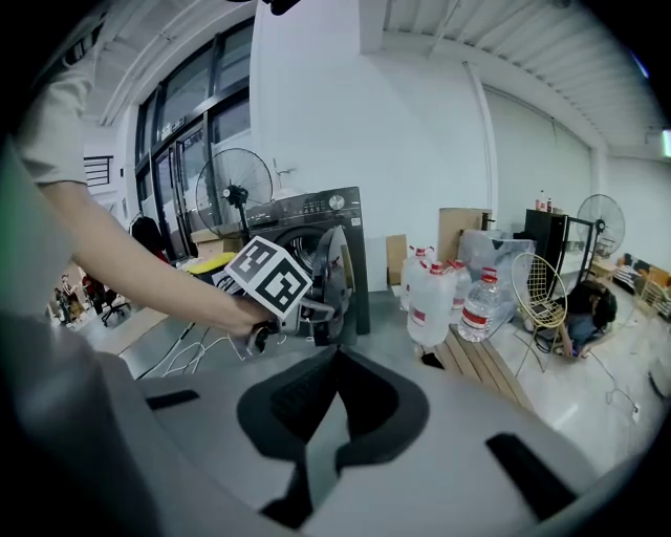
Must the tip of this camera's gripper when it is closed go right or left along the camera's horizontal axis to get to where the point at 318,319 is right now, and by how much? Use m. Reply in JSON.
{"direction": "left", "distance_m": 0.028}

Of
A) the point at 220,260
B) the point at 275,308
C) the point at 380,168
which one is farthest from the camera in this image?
the point at 380,168

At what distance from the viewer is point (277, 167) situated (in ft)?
4.309

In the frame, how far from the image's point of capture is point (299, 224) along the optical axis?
73.3 centimetres

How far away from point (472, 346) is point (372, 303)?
33.22 inches

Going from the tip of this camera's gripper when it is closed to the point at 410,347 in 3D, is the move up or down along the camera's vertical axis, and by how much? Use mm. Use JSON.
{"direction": "down", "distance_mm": 416}

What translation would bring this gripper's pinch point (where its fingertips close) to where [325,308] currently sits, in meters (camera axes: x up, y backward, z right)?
(-0.020, -0.178, -0.016)

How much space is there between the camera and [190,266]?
1.064 meters

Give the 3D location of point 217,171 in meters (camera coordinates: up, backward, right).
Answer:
(1.316, -1.623, -1.622)

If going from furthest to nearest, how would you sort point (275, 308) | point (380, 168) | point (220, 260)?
1. point (380, 168)
2. point (220, 260)
3. point (275, 308)

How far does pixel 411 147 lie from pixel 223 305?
5.538 feet

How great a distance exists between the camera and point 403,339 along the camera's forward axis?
0.910 meters

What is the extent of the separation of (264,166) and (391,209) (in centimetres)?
126.2

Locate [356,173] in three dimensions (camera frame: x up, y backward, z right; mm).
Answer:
(853, -1280, 169)

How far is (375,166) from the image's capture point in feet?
4.059

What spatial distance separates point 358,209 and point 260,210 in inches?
19.35

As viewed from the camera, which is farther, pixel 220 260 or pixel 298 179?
pixel 298 179

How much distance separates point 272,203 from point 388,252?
43.56 inches

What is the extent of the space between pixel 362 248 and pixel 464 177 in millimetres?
1408

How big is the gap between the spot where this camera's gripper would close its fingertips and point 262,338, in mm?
155

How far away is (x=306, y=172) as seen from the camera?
1.319 meters

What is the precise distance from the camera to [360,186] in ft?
4.330

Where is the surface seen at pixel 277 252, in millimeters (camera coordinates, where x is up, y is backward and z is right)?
(20, -179, -72)

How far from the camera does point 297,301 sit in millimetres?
204

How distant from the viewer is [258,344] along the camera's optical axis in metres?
0.208

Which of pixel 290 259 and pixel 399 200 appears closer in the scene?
pixel 290 259

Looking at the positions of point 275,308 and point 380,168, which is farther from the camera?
point 380,168
